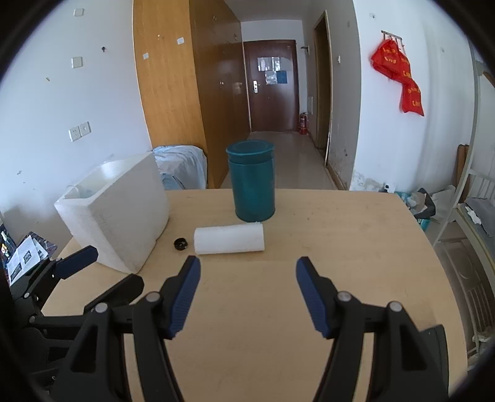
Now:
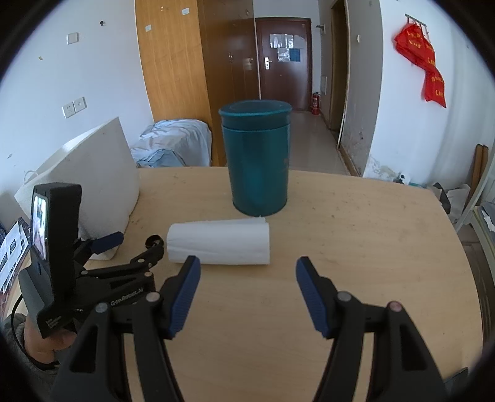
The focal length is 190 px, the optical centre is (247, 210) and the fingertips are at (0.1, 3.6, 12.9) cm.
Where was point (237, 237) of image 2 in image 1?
[241, 233]
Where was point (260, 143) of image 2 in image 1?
[254, 173]
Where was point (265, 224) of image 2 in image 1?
[260, 226]
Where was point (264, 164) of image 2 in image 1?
[258, 186]
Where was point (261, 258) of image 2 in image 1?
[258, 247]
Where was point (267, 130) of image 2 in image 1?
[259, 163]
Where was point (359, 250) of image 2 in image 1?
[329, 239]
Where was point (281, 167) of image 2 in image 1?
[269, 187]
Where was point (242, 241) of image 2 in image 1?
[245, 236]
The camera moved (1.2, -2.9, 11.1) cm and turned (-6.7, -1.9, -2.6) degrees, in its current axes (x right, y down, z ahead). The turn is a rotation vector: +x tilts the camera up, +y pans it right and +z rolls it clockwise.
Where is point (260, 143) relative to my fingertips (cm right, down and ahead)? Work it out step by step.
Same point in image 1: (254, 173)
Lens distortion: small
Corrected for the turn = (254, 173) rotated by (6.7, 1.9, 2.6) degrees = (263, 150)
Parallax in y = 150 − 143 = 7 px, too small to triangulate
Depth by eye ≈ 19.8 cm
Right of the camera ≈ 1.3 cm
Down from the camera ≈ -7.3 cm
From the fingertips = (right, down, depth) − fingertips = (1.3, -7.3, 19.8) − (0.1, 3.6, 12.9) = (1.2, -10.9, 6.9) cm
If I closed now, would that point be between the fingertips? no
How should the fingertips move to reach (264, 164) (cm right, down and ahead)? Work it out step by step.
Same point in image 1: (258, 186)
Lens distortion: small
Corrected for the turn = (258, 186) rotated by (6.7, 1.9, 2.6) degrees = (266, 164)
Parallax in x = 266 − 264 = 2 px, too small to triangulate
Depth by eye ≈ 21.7 cm
Right of the camera ≈ 2.0 cm
Down from the camera ≈ -5.4 cm
From the fingertips = (right, down, depth) − fingertips = (2.0, -5.4, 21.7) − (0.1, 3.6, 12.9) = (1.9, -9.0, 8.8) cm
If I closed now, would that point be between the fingertips? no
